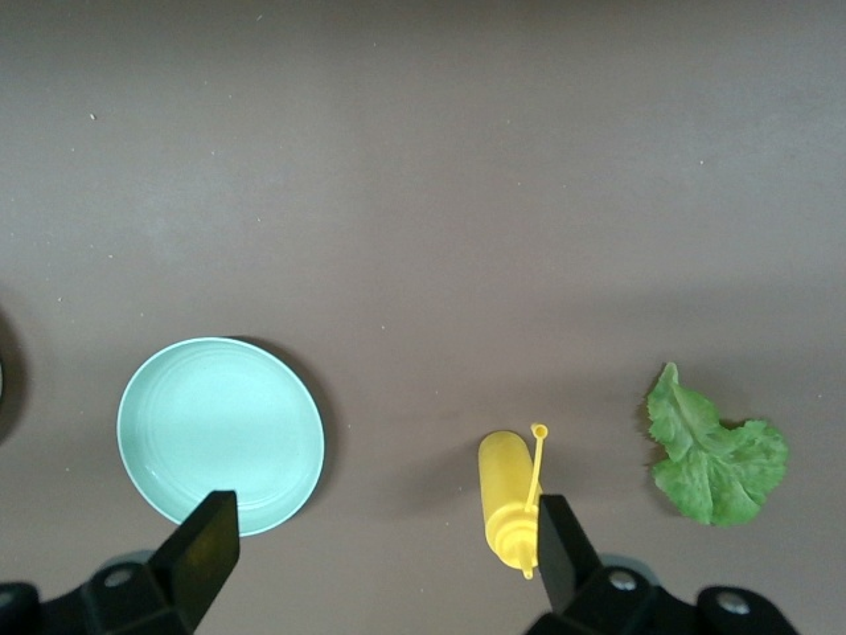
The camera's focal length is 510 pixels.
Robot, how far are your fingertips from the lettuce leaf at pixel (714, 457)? The straight-line distance between the gripper tips and the lettuce leaf at pixel (714, 457) is 417 mm.
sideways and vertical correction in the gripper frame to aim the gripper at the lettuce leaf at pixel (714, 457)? To line the gripper up with the lettuce leaf at pixel (714, 457) in its own frame, it should move 280 mm right and 102 mm down.
